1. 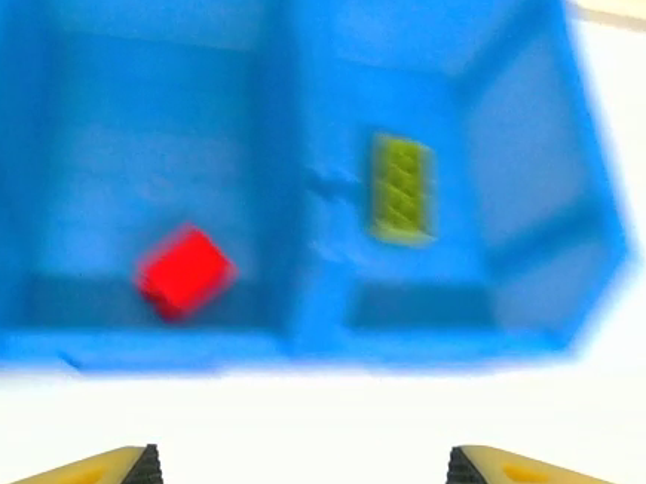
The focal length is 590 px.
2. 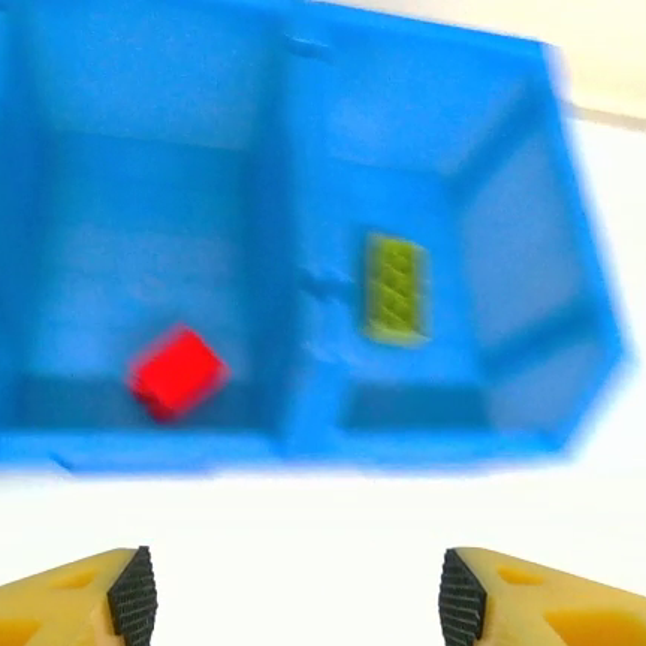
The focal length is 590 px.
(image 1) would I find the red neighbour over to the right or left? Left.
